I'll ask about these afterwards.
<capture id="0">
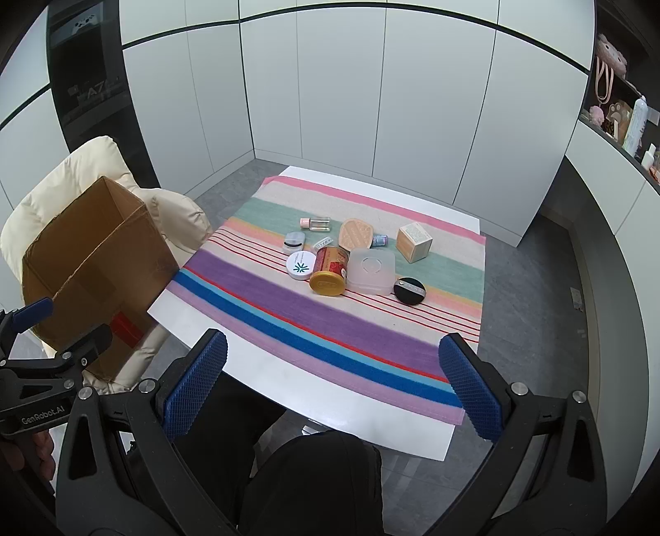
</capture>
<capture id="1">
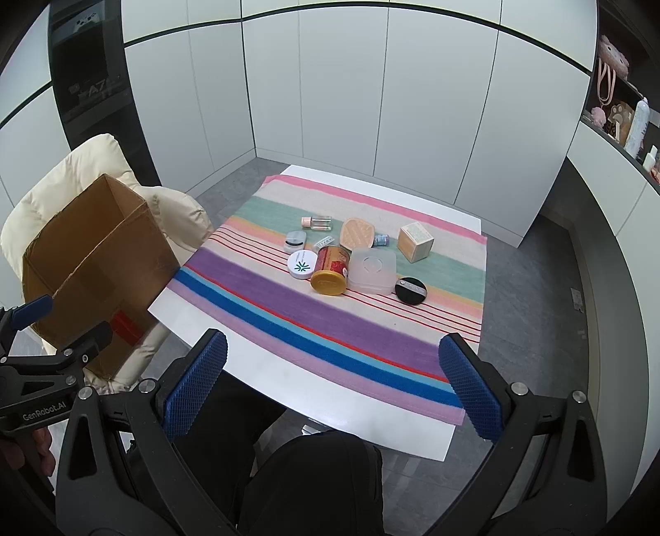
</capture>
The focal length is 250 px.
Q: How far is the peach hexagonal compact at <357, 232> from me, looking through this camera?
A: The peach hexagonal compact at <357, 232> has a depth from the camera of 46.3 cm.
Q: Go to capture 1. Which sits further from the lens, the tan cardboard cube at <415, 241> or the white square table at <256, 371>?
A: Between the tan cardboard cube at <415, 241> and the white square table at <256, 371>, the one that lies farther from the camera is the tan cardboard cube.
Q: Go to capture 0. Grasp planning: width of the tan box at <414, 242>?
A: The true width of the tan box at <414, 242> is 6.4 cm.
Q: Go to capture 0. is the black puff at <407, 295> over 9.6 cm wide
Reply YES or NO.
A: NO
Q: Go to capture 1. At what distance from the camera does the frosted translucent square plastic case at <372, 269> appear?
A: The camera sees the frosted translucent square plastic case at <372, 269> at a depth of 41.6 cm.
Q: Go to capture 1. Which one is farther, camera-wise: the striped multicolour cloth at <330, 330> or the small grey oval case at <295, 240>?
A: Between the striped multicolour cloth at <330, 330> and the small grey oval case at <295, 240>, the greater distance from the camera belongs to the small grey oval case.
